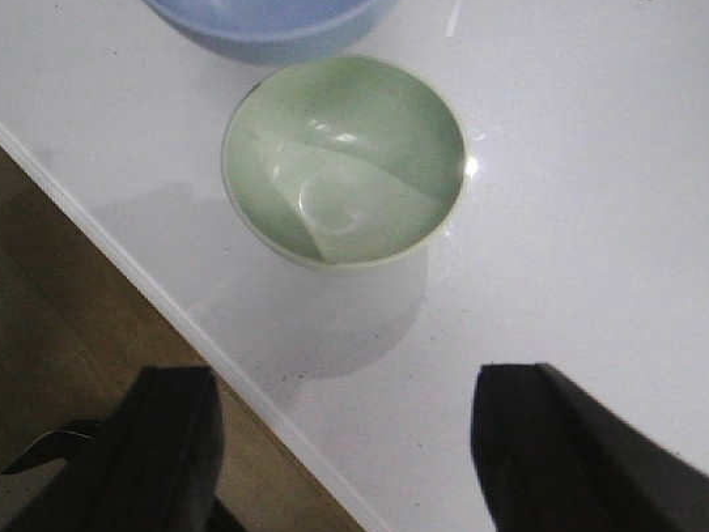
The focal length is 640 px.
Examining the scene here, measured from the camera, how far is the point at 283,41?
0.804 ft

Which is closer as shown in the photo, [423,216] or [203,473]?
[203,473]

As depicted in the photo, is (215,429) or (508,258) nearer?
(215,429)

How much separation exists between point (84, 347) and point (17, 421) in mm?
169

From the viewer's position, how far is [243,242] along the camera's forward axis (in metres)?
0.390

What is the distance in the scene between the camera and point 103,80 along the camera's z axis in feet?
1.407

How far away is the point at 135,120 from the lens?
0.419 metres

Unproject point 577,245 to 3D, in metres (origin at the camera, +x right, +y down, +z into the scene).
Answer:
(0.135, -0.013, 0.398)

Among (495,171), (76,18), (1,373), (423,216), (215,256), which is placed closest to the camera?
(423,216)

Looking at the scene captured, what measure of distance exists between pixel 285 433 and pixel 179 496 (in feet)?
0.896

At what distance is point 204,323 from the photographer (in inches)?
14.62

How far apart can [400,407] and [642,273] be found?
0.167 m

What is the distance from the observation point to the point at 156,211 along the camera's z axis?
1.299 feet

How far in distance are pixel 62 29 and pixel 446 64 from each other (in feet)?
0.887

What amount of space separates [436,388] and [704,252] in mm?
187

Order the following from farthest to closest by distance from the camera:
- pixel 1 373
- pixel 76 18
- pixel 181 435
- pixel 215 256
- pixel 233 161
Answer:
1. pixel 1 373
2. pixel 76 18
3. pixel 215 256
4. pixel 233 161
5. pixel 181 435

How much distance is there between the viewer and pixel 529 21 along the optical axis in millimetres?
464

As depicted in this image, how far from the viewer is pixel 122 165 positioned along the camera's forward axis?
16.00 inches

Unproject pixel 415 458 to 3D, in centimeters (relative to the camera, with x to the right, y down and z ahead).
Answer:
(3.2, 10.2, 34.9)

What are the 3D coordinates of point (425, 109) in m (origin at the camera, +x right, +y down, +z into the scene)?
(0.040, -0.089, 0.363)

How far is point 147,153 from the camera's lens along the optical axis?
41.0cm

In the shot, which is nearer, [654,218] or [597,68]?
[654,218]

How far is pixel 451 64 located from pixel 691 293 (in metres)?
0.211
